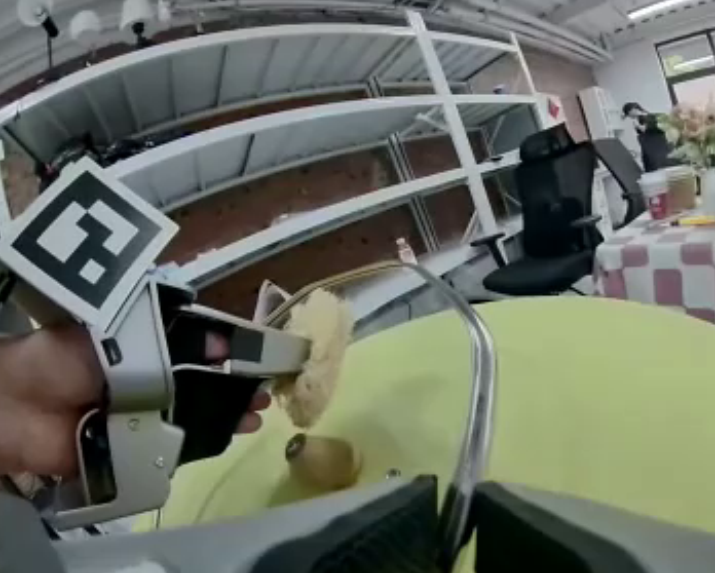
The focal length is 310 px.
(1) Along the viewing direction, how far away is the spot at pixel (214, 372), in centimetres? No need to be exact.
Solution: That's 19 centimetres.
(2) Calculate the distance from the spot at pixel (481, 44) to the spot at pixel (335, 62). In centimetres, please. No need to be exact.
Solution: About 100 centimetres apart.
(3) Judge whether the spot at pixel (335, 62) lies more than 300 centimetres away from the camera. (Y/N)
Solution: N.
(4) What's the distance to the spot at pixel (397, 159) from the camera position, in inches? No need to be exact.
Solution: Close to 83 inches.
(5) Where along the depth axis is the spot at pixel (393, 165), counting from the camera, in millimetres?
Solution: Estimated at 2145 millimetres.
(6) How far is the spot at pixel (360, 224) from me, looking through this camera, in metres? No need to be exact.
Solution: 2.06 metres or so.
